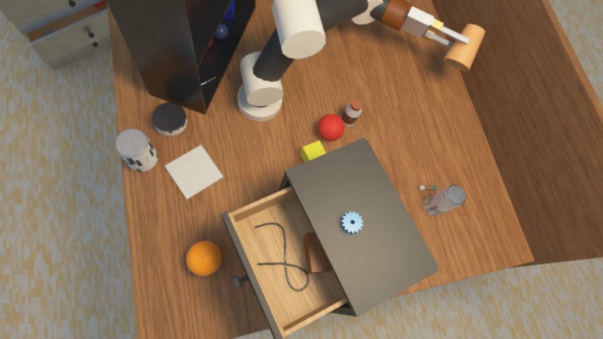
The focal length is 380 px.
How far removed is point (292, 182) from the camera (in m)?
0.75

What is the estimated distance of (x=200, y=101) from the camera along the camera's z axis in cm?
97.1

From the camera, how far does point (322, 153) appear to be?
3.276ft

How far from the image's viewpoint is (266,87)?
90.6cm

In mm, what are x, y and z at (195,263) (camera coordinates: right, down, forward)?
(-237, 210, 847)

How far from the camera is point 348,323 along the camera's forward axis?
1.79m

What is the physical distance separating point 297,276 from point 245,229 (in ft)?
0.49

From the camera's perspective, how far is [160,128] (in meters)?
0.97

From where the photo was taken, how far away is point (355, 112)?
3.350ft

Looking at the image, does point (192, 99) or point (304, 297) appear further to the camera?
point (192, 99)

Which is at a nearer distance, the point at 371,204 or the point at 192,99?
the point at 371,204

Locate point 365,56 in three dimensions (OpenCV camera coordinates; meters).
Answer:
(0.198, -0.350, 1.179)

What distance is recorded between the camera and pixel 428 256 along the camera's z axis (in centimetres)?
74.1

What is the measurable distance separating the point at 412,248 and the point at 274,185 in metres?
0.40

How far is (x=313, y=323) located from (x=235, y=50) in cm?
127.3

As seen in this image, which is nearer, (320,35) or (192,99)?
(320,35)

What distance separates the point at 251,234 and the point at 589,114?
0.78 meters
